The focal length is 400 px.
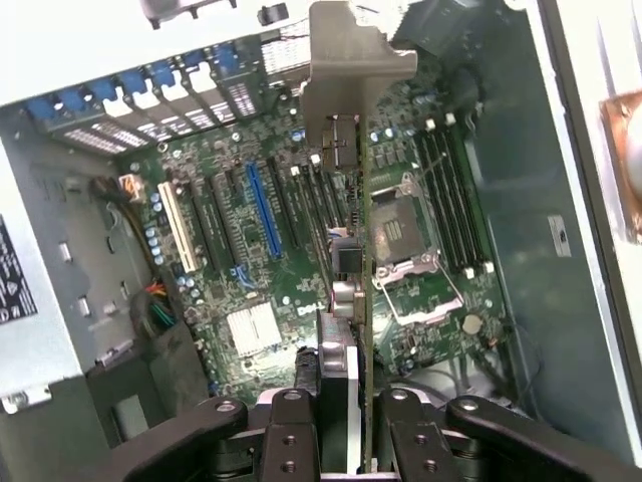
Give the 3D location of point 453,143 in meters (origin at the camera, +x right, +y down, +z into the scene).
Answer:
(0.131, -0.100, 0.386)

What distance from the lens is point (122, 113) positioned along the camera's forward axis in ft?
0.91

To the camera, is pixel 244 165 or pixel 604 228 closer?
pixel 604 228

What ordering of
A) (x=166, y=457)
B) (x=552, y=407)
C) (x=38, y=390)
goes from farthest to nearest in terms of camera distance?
(x=552, y=407) → (x=38, y=390) → (x=166, y=457)

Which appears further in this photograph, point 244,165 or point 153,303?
point 244,165

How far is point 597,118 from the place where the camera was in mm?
415

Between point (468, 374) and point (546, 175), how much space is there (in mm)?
238

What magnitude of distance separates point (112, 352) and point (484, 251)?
0.34 meters

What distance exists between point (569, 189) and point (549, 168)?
2.4 cm

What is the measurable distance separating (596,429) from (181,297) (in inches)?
14.46

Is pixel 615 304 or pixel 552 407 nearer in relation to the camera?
pixel 615 304

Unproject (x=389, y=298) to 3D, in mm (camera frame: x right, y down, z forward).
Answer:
(63, 48, 359)

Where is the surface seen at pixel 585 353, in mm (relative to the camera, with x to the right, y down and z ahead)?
(194, 79, 286)

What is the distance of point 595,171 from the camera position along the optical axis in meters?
0.24

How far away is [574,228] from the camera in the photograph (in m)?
0.26

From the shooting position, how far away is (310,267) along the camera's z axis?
1.271ft

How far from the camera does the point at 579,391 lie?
31.0cm

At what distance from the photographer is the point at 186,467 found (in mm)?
87

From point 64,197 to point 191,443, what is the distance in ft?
0.84

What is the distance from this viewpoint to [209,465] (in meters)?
0.09

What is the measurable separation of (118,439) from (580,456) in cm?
26.2

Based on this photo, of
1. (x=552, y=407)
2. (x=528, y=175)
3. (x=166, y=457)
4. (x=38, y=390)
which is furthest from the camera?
(x=552, y=407)

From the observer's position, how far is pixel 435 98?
0.38 metres
